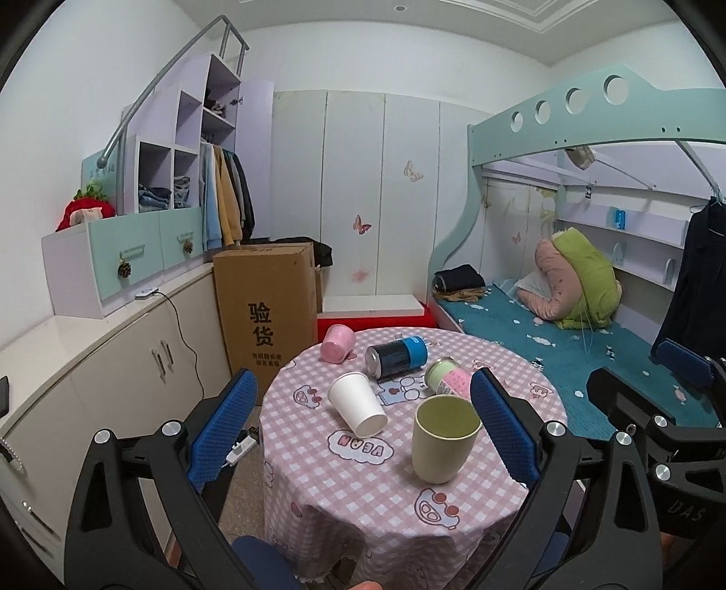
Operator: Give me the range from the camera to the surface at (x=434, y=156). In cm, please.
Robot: 174.6 cm.
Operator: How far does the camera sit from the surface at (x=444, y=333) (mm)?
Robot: 718 mm.
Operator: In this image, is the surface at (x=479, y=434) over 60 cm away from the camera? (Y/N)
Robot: N.
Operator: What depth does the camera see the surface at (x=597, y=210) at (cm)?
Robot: 144.1 cm.
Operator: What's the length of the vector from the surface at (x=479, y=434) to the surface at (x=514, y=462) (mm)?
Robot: 374 mm.
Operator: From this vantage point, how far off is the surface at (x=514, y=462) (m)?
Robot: 0.066 m.
